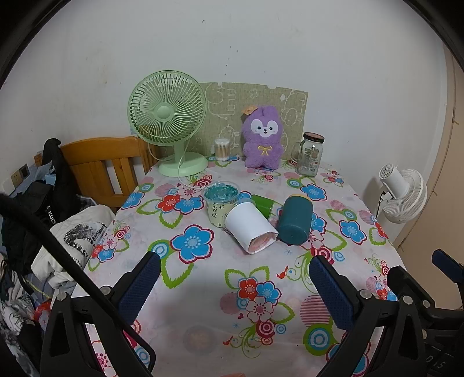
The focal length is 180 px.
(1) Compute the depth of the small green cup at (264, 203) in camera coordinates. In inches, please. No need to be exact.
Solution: Approximately 14 inches.
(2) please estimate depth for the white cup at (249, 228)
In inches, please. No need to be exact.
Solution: Approximately 11 inches.
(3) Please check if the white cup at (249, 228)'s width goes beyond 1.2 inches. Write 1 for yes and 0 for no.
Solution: 1
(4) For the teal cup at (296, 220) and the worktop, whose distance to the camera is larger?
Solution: The teal cup.
